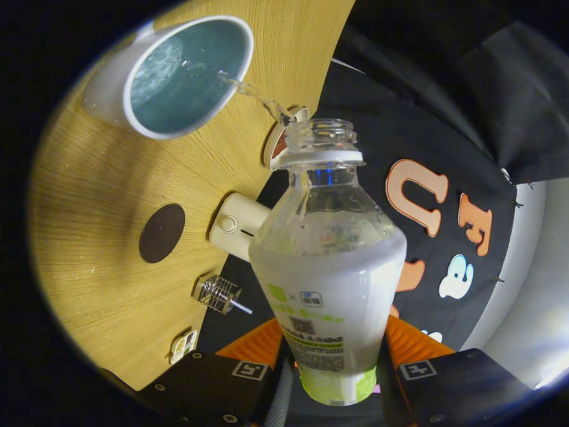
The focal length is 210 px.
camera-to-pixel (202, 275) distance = 63 centimeters
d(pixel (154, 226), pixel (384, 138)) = 84 centimeters
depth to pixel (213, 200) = 49 centimeters
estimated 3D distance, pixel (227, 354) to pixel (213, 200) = 45 centimeters
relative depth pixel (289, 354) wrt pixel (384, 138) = -65 centimeters
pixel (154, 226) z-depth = 32 centimeters
